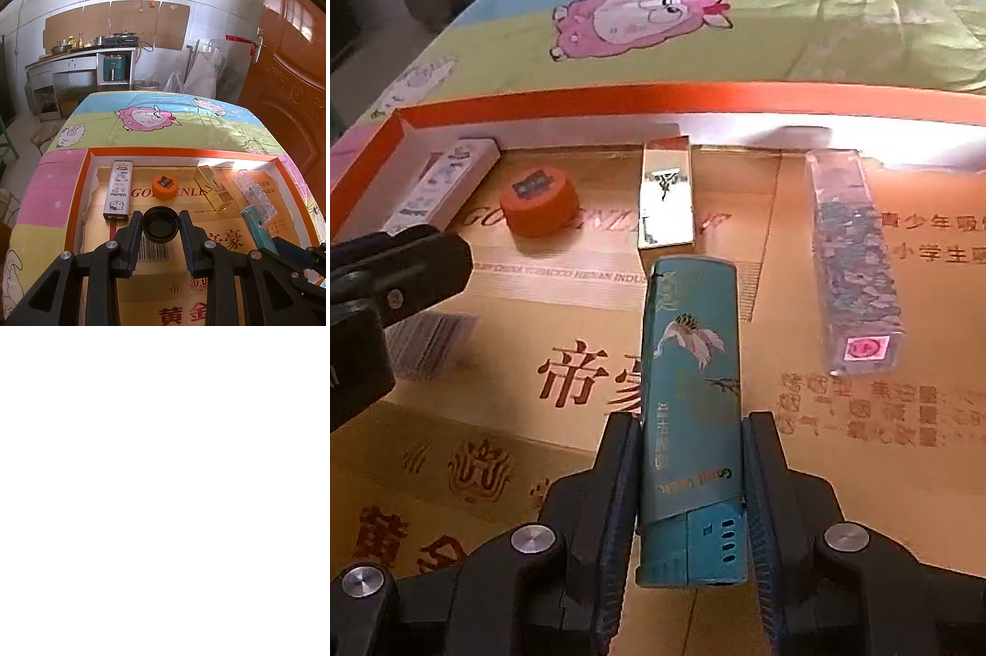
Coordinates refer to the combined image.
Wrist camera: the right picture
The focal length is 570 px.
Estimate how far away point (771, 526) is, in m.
0.086
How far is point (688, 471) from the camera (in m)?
0.114
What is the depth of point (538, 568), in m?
0.073
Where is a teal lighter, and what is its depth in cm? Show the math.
Position in the image: (690, 417)
Edge pixels: (641, 421), (741, 421)
Apparent span = 741 − 641 = 100 px
Actual span ≈ 2.1 cm
Depth = focal length × actual span / apparent span = 570 × 2.1 / 100 = 12.0 cm
